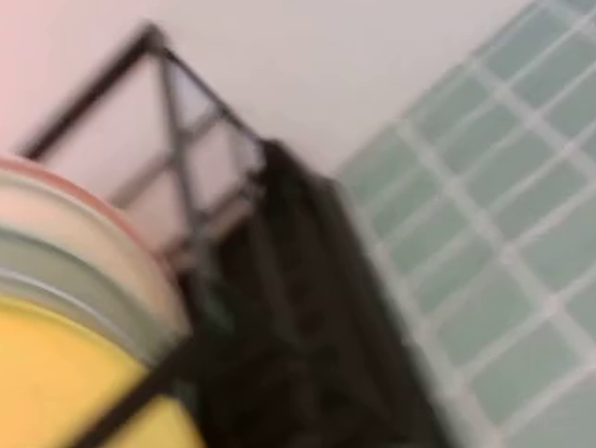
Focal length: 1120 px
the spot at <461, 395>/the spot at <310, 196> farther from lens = the spot at <310, 196>
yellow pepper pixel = not in frame
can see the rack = yes
